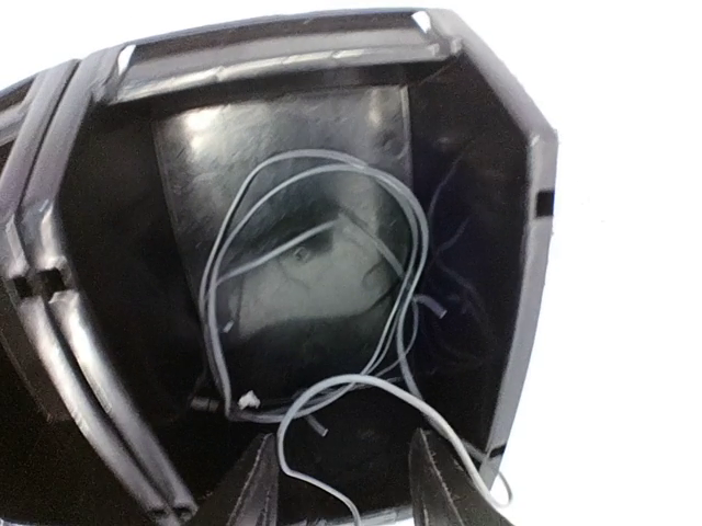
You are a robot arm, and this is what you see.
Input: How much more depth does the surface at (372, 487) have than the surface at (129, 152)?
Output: 2.8 centimetres
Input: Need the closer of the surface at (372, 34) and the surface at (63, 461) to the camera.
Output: The surface at (372, 34)
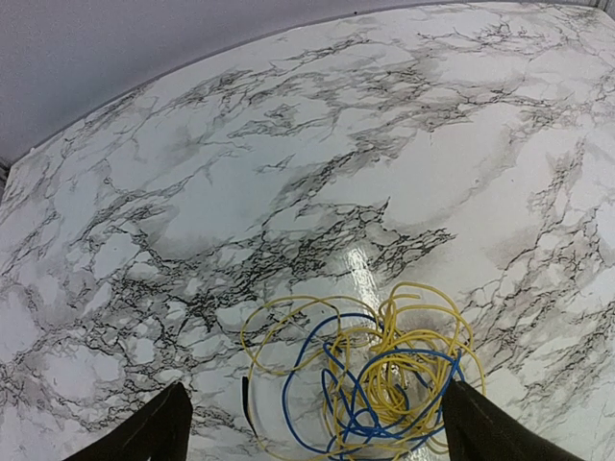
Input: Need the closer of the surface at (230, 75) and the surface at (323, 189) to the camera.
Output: The surface at (323, 189)
